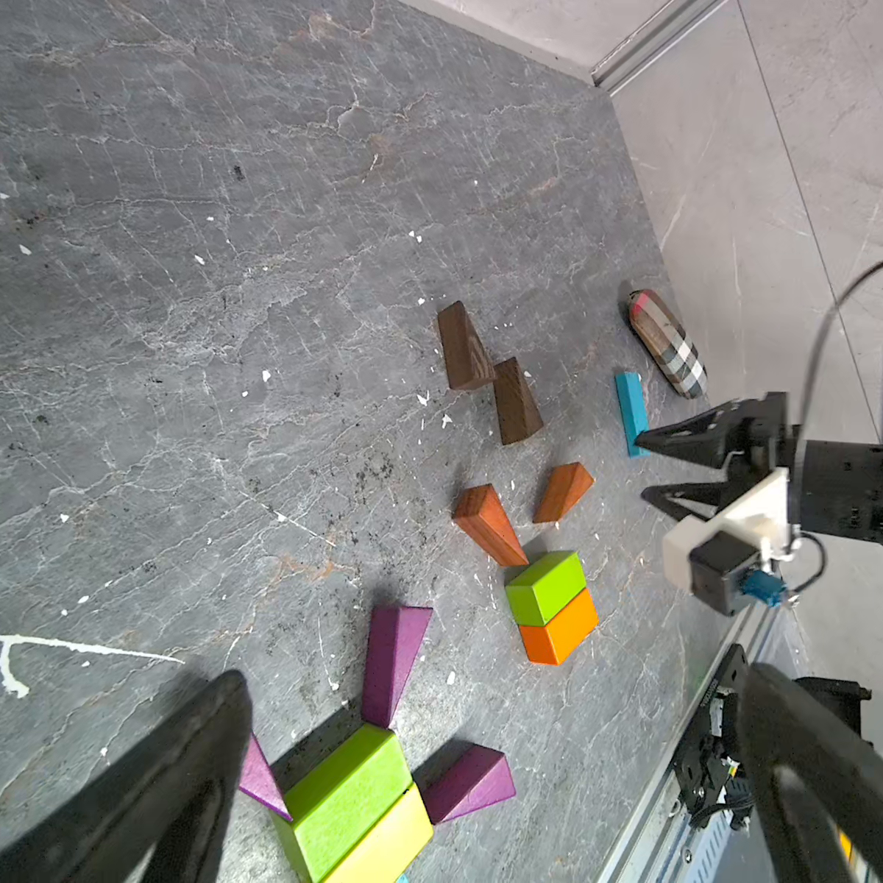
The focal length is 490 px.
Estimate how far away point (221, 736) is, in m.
0.085
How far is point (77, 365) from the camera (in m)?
0.230
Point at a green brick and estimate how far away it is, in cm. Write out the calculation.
Location: (347, 792)
Edge pixels: (311, 771), (369, 828)
Size in pixels = sqrt((369 - 311)^2 + (828 - 771)^2) = 81 px
True size ≈ 3.9 cm
Depth = focal length * true size / size in pixels = 490 * 3.9 / 81 = 23.6 cm
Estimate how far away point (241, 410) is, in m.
0.276
